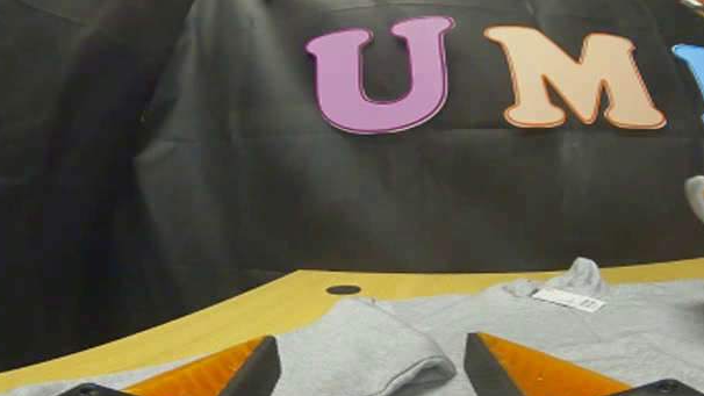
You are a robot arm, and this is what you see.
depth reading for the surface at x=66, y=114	514mm
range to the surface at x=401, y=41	687mm
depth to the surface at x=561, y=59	607mm
